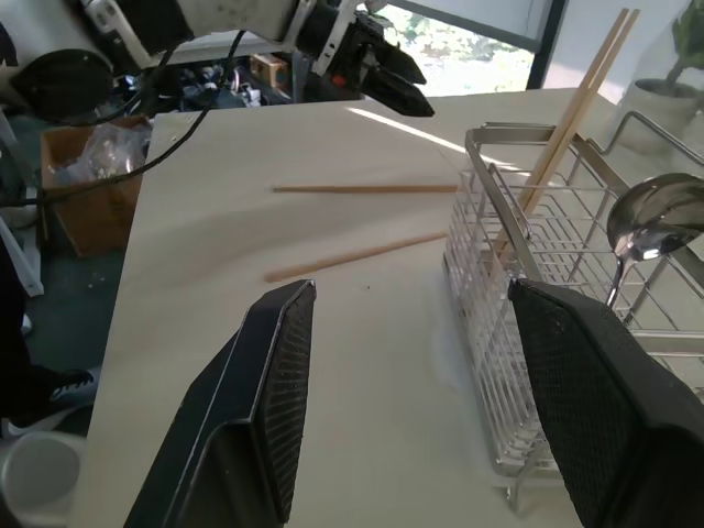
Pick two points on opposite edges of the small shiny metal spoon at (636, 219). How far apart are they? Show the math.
Physical span ≈ 3.8 cm
Edge pixels: (619, 199), (665, 254)
Apparent span = √((665 - 619)² + (254 - 199)²) = 72 px
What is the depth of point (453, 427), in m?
0.286
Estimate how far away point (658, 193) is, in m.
0.204
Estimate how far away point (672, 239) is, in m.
0.213
